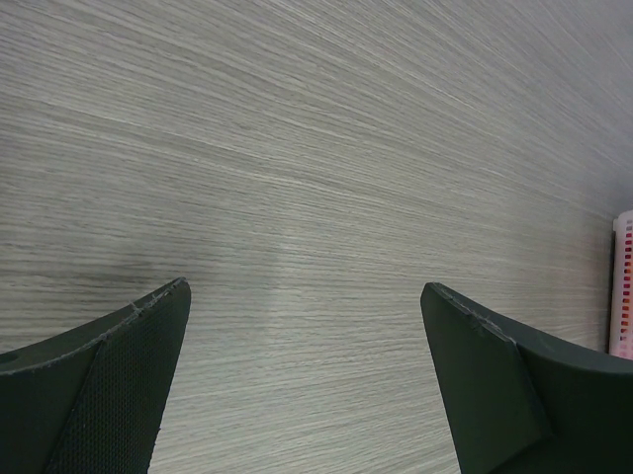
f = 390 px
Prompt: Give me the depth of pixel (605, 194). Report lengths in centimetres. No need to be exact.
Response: I'd estimate 56 centimetres.

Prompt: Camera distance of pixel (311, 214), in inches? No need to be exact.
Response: Around 9 inches.

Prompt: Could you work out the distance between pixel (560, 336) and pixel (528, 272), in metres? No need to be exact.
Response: About 0.11 metres, straight-line.

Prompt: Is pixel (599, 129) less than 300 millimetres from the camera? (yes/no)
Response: No

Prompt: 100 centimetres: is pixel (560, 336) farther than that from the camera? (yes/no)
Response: No

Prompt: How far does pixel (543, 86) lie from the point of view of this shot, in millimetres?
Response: That's 439 millimetres.

